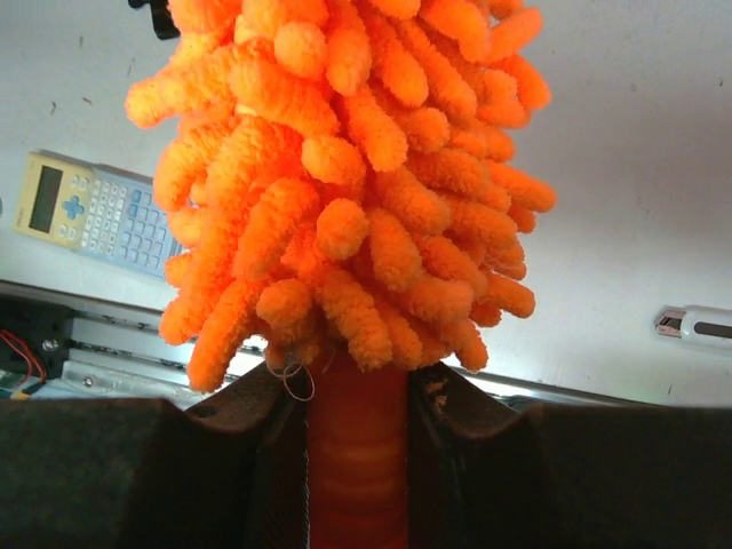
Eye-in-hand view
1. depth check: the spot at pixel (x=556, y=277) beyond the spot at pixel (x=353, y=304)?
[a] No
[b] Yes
b
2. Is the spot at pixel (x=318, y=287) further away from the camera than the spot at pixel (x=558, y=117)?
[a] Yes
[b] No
b
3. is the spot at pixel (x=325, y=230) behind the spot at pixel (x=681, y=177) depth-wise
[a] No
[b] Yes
a
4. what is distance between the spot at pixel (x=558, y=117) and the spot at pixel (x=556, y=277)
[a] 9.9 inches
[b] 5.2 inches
b
